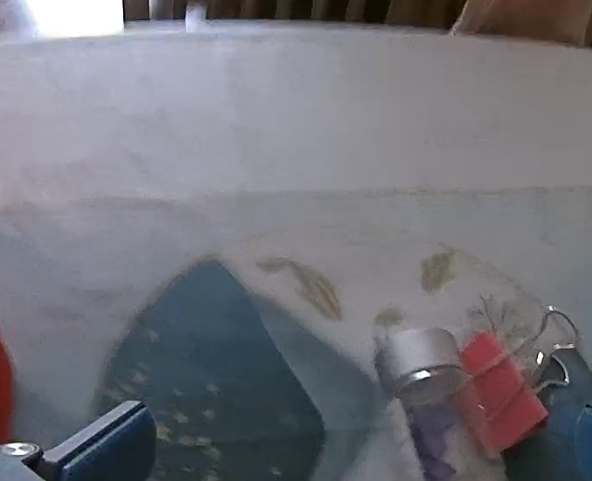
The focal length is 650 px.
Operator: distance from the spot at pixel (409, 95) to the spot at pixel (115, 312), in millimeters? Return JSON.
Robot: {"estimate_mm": 258}
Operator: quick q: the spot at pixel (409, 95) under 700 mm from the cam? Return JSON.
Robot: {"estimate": true}
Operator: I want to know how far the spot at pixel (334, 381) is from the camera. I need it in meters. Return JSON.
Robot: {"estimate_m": 0.296}
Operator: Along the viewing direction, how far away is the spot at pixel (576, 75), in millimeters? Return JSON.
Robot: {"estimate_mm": 504}
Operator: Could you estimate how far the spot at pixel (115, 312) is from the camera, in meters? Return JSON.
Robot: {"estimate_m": 0.311}
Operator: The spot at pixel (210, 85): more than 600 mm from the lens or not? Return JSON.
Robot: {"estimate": false}
